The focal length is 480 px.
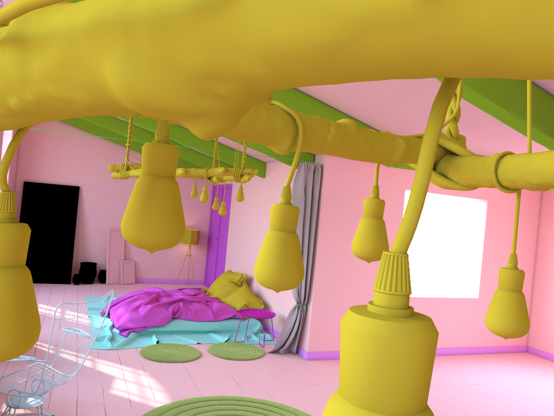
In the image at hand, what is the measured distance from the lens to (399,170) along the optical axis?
7.27 metres

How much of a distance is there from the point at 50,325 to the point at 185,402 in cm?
357

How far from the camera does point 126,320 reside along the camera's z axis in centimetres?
728

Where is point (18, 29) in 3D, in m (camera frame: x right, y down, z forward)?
(-0.22, -0.16, 0.42)

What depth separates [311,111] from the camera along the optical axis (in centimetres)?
479

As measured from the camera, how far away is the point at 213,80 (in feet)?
1.07

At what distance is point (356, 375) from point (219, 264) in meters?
11.1

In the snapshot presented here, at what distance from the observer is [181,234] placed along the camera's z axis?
2.51 feet

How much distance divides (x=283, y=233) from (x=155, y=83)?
0.62m

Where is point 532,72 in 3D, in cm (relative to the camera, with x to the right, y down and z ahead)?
(12, -7, 23)

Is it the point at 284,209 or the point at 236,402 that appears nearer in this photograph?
the point at 284,209

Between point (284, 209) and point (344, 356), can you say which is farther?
point (284, 209)

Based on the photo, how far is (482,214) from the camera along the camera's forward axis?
316 inches

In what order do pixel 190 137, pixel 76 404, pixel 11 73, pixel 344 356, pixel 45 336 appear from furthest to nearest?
pixel 190 137 > pixel 45 336 > pixel 76 404 > pixel 11 73 > pixel 344 356

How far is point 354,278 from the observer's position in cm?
704

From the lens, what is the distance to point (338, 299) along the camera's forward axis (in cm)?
695

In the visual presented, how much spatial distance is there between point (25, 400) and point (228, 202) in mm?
7354

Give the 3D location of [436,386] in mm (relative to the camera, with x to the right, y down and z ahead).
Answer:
(2055, 2228, 6189)

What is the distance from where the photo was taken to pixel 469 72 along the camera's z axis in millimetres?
246

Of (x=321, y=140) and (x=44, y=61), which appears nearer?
(x=44, y=61)

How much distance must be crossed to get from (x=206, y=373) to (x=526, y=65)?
20.0 ft

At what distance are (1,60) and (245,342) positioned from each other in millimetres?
7268

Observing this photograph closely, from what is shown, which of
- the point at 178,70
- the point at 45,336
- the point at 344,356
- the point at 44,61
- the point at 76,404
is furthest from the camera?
the point at 45,336
